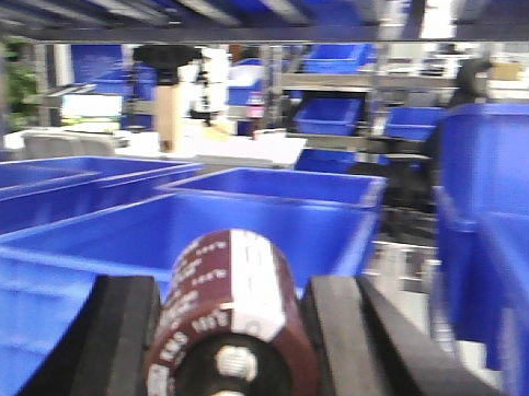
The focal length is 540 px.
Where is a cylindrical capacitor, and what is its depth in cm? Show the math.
Position in the image: (234, 306)
Edges: (153, 338), (308, 338)
Size in the image = 308 - 153 = 155 px
True size ≈ 2.8 cm
Distance from the camera = focal length × true size / size in the image = 540 × 2.8 / 155 = 9.8 cm
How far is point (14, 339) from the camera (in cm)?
48.1
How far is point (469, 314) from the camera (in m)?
0.726
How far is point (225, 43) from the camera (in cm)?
119.3
